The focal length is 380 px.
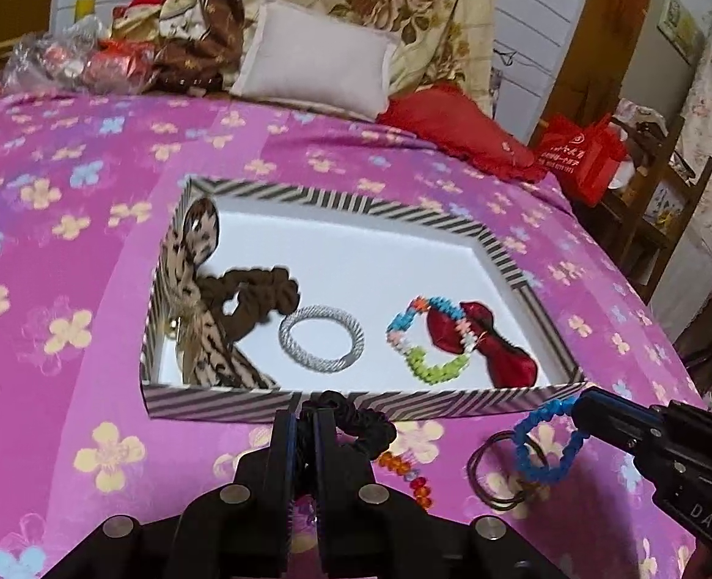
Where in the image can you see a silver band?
(321, 339)

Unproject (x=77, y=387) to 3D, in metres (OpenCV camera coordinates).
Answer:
(-0.163, 0.056, 0.171)

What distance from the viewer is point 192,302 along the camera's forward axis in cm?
21.6

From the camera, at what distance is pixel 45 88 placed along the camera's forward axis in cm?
51.8

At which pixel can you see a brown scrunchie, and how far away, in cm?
(260, 293), 24.9 cm

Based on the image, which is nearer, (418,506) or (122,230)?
(418,506)

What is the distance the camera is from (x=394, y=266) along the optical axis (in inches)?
14.07

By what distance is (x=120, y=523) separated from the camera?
54 mm

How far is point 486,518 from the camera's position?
0.066m

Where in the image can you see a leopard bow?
[196, 293]

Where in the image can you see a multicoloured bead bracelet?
[428, 339]

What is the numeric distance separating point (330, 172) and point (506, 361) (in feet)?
1.109

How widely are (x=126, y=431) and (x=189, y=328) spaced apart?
0.074 meters

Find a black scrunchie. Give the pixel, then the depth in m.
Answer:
(358, 424), 0.161 m

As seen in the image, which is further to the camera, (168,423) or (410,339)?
(410,339)

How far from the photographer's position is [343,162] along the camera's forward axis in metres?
0.533

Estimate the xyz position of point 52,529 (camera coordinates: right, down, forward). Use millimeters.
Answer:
(-145, 115, 109)

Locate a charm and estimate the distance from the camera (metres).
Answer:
(502, 476), 0.221 metres

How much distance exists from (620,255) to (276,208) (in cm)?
122.1

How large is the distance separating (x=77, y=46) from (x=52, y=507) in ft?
3.395

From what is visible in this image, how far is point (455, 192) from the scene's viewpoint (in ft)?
1.938

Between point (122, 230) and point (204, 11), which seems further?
point (204, 11)

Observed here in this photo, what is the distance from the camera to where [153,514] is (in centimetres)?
13.9
